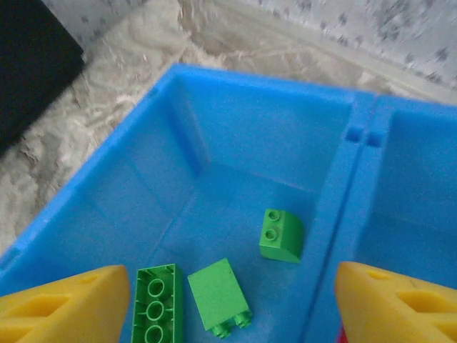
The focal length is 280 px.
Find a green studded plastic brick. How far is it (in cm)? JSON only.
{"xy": [281, 243], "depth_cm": 20.7}
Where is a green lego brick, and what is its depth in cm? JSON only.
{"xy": [223, 306], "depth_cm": 18.5}
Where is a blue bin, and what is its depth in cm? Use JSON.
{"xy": [216, 148], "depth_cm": 26.6}
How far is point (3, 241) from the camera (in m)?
0.325
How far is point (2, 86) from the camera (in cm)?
35.6
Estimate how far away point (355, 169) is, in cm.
14.5
